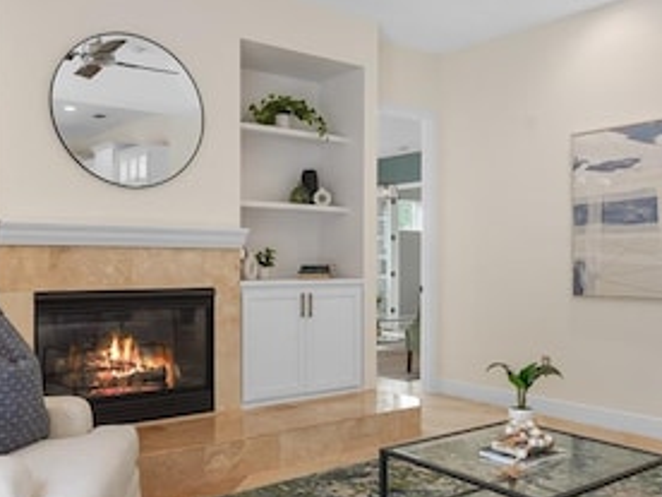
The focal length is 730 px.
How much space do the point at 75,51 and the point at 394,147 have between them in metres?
5.21

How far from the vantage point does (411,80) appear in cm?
582

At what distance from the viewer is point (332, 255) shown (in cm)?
528

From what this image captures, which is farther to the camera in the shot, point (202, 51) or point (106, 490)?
point (202, 51)

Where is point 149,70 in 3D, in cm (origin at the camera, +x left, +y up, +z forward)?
(99, 98, 420)

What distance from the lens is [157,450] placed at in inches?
139

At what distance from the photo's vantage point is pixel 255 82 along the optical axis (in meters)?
5.16

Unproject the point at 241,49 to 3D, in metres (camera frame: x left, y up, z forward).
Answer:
(0.53, 1.22, 4.59)

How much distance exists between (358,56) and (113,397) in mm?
2681

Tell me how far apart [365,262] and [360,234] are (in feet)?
0.66

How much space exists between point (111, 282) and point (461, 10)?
9.25ft

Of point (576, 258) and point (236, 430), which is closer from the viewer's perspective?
point (236, 430)

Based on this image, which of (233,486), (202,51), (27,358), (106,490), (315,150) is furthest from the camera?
(315,150)

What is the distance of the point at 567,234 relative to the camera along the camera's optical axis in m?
4.89

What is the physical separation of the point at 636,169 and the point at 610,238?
0.47 metres

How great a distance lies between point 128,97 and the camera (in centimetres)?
412

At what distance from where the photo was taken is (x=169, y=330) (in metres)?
4.26

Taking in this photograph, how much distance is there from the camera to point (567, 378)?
16.0ft

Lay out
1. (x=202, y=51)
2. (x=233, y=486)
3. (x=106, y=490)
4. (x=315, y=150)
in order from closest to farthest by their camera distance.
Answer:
(x=106, y=490)
(x=233, y=486)
(x=202, y=51)
(x=315, y=150)

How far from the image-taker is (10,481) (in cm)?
187

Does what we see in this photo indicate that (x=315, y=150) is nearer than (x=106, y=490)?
No

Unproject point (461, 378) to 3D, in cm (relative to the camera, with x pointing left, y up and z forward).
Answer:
(-106, -104, 569)

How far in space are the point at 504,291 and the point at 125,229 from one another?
279 cm
